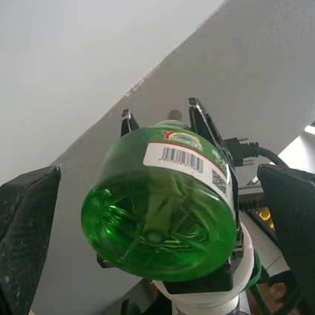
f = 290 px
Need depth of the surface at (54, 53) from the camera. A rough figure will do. 35 centimeters
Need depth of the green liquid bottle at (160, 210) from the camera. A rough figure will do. 9 centimeters
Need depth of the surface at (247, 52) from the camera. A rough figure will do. 70 centimeters
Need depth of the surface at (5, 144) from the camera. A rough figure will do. 42 centimeters
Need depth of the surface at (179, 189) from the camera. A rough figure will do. 8 centimeters
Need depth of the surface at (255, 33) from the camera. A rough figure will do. 69 centimeters
